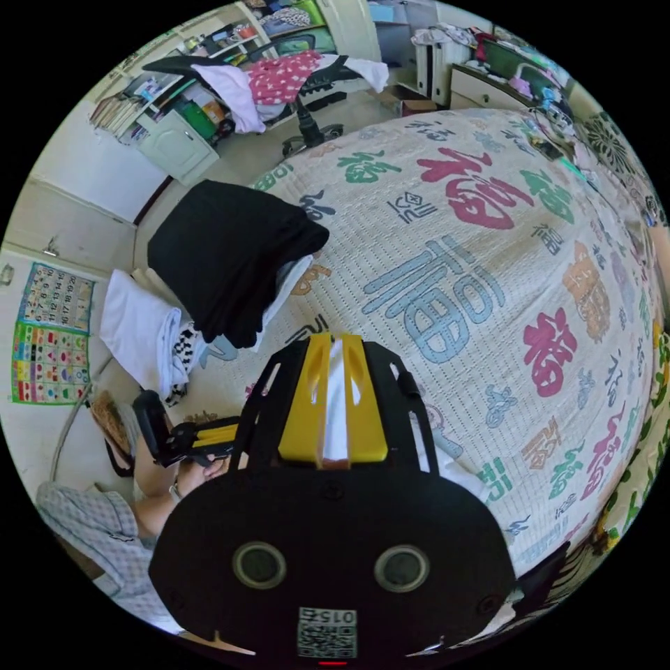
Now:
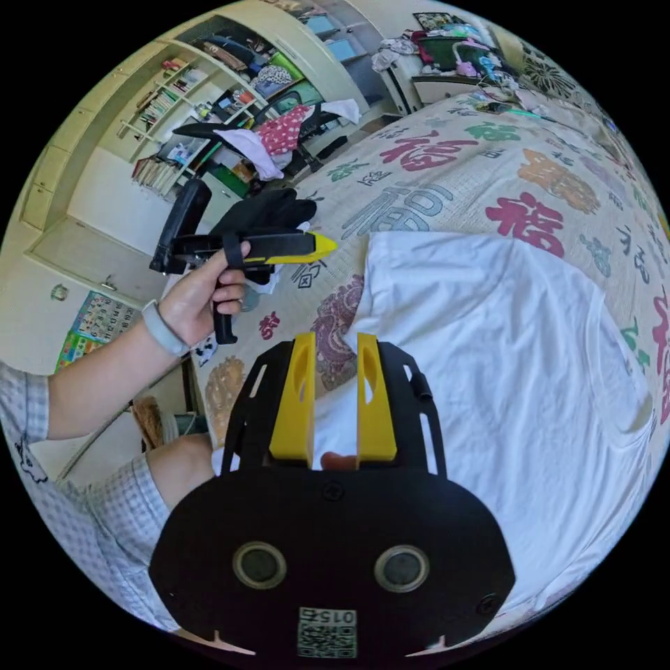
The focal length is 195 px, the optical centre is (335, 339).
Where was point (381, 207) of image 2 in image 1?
[422, 281]
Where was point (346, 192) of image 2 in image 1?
[370, 218]
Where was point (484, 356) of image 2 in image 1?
[466, 472]
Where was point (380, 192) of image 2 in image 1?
[422, 246]
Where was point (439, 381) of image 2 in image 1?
hidden
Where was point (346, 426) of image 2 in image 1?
hidden
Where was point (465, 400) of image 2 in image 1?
hidden
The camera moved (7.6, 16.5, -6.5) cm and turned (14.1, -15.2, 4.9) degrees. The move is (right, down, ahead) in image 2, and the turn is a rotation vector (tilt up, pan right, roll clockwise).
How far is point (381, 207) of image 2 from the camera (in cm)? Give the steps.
In image 1: (422, 281)
Lens distortion: too large to triangulate
Estimated depth ~ 24.7 cm
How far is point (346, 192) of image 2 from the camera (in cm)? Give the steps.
In image 1: (370, 218)
Lens distortion: too large to triangulate
Estimated depth ~ 30.1 cm
